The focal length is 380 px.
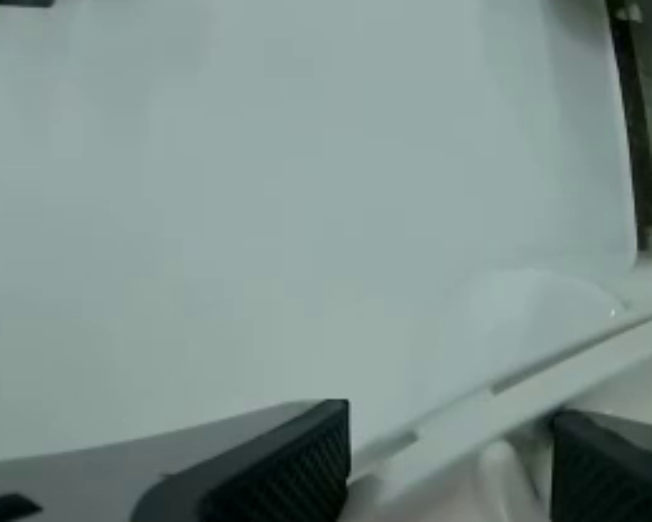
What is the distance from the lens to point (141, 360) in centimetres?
36.7

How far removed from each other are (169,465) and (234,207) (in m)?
0.341

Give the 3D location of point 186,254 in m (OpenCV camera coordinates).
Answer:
(-0.135, -0.005, 0.380)

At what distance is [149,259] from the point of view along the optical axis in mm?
371

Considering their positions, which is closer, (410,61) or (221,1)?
(221,1)

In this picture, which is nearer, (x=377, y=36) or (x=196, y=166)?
(x=196, y=166)

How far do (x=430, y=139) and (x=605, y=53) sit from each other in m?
0.479

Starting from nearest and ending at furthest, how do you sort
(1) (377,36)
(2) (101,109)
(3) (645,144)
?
(2) (101,109), (1) (377,36), (3) (645,144)

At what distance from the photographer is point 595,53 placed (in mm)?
529

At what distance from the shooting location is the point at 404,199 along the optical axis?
1.420ft

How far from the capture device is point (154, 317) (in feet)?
1.217

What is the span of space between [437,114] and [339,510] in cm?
45.4

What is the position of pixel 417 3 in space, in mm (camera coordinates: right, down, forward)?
(108, -354, 448)

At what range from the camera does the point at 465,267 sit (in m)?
0.448

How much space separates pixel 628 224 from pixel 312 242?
0.549m

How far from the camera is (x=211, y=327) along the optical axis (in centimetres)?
38.3

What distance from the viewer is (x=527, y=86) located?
484 mm

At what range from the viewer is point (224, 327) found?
1.266 feet

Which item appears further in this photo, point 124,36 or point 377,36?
point 377,36

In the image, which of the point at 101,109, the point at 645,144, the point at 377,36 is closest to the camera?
the point at 101,109

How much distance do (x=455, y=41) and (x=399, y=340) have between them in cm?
40.8

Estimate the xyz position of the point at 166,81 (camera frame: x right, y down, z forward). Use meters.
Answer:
(-0.172, -0.178, 0.377)

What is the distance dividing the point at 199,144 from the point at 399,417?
0.363m
